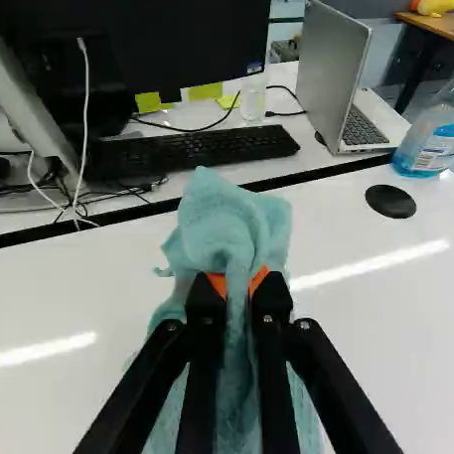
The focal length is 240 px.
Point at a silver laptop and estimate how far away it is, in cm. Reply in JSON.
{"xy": [336, 41], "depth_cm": 44.7}
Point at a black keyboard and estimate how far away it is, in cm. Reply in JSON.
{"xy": [141, 156], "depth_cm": 48.5}
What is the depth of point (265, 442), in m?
0.075
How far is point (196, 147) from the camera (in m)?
0.510
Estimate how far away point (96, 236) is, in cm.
39.6
